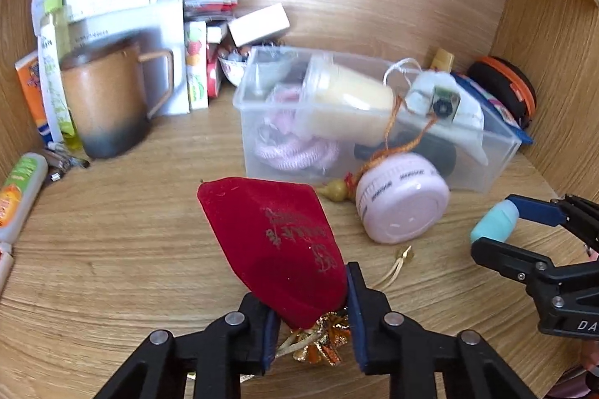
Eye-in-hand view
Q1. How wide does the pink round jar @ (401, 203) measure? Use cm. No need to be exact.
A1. 6

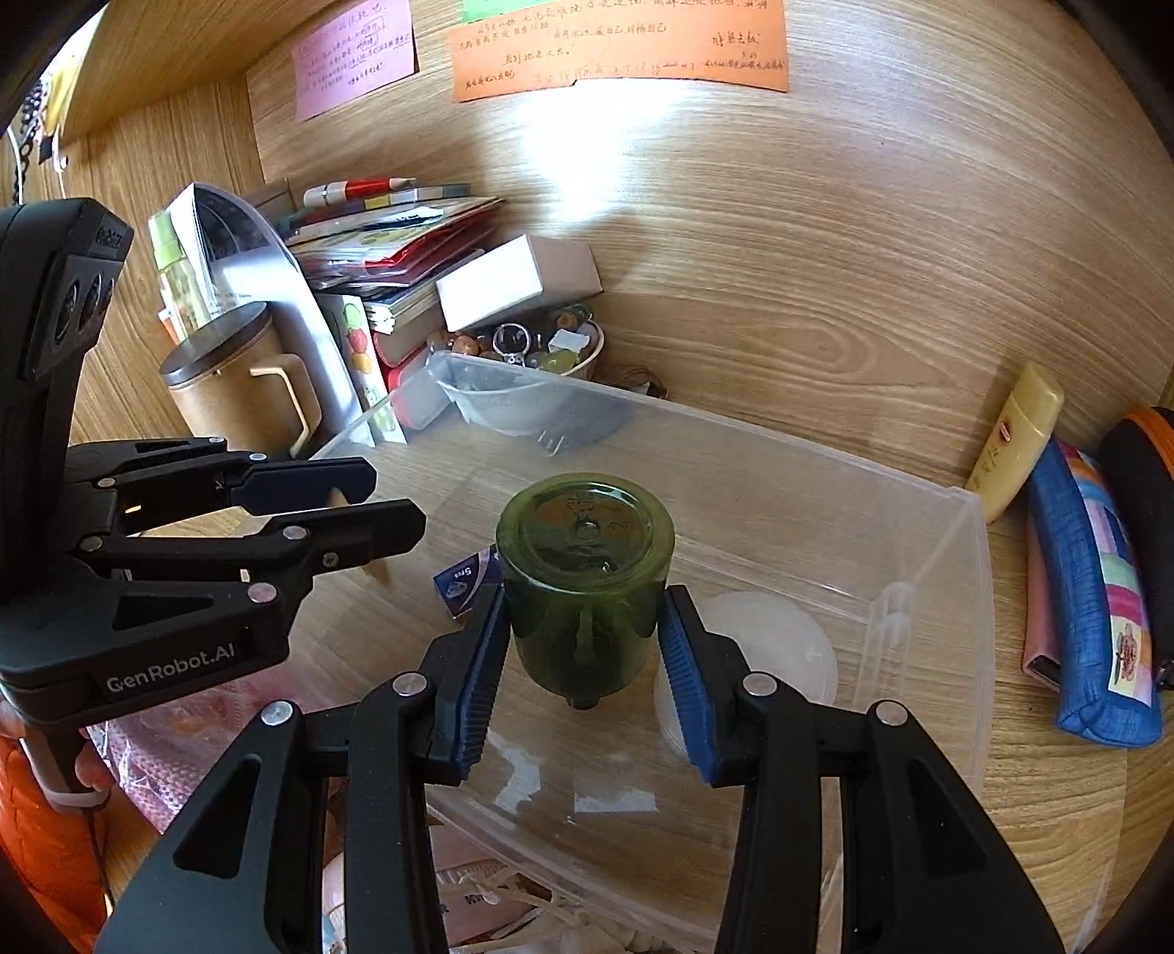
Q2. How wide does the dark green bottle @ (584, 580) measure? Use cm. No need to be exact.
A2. 4

